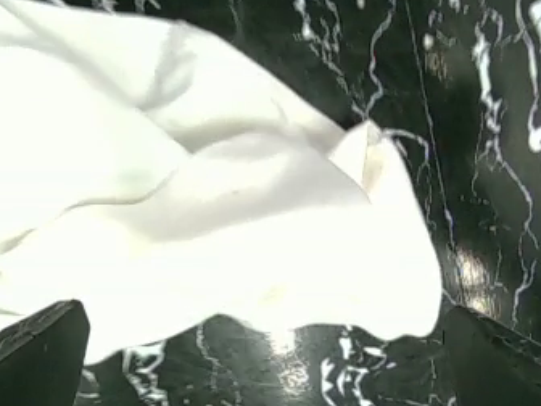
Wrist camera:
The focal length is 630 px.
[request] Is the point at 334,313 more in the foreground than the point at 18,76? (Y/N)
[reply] N.
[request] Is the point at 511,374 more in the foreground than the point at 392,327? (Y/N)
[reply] Y.
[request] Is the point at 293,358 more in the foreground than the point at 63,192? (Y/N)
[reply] N.
